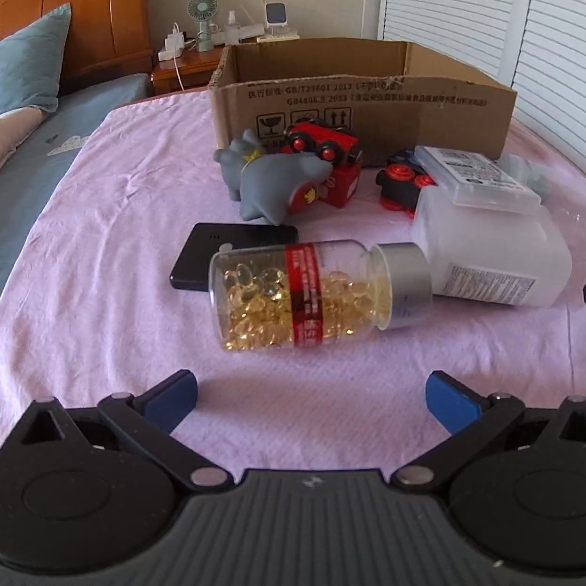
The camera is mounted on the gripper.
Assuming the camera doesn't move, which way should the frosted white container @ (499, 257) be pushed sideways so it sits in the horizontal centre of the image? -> Left
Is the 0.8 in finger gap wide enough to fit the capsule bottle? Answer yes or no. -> No
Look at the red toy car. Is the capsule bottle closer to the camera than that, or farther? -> Closer
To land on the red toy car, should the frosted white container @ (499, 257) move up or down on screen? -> Up
